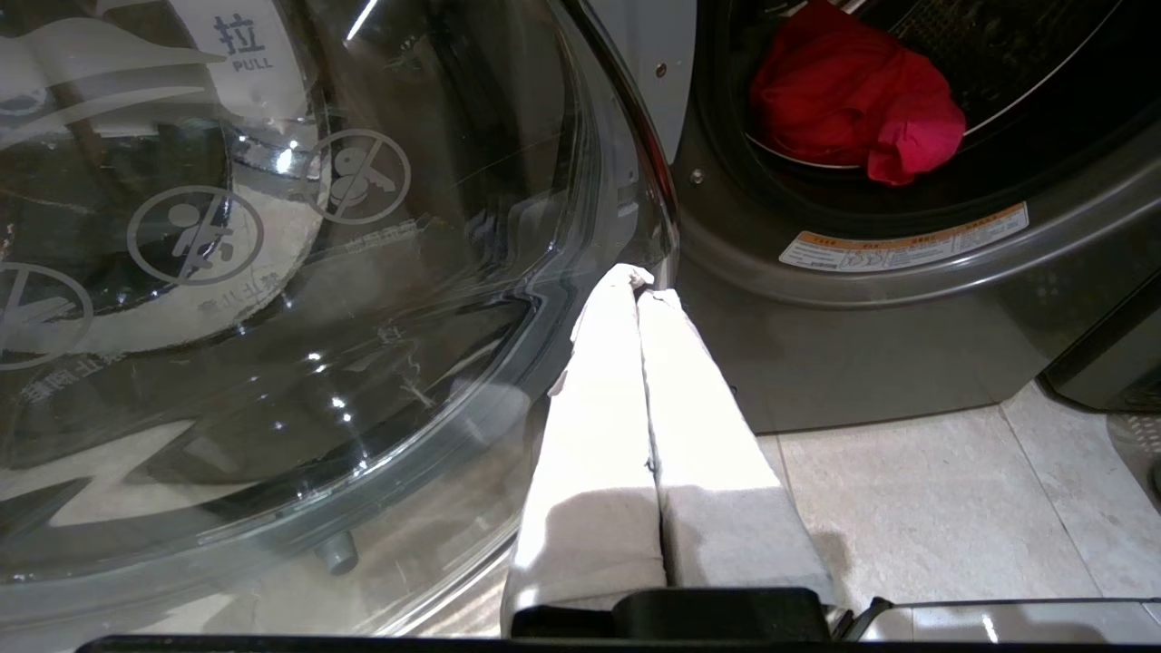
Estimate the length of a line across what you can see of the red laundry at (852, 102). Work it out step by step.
True size ≈ 22.8 cm
Edges: (766, 56), (951, 156)
Apparent size = √((951 − 766)² + (156 − 56)²) = 210 px
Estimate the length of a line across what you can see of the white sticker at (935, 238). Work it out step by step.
True size ≈ 24.1 cm
Edges: (779, 259), (1026, 227)
Apparent size = √((1026 − 779)² + (259 − 227)²) = 249 px
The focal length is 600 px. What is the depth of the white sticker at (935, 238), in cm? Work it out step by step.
Distance from the camera = focal length × true size / apparent size = 600 × 24.1 / 249 = 58.1 cm
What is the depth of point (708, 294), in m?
0.56
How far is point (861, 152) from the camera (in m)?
0.60
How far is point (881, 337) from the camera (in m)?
0.64
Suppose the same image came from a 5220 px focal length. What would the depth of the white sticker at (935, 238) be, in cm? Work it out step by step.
Distance from the camera = focal length × true size / apparent size = 5220 × 24.1 / 249 = 505.2 cm
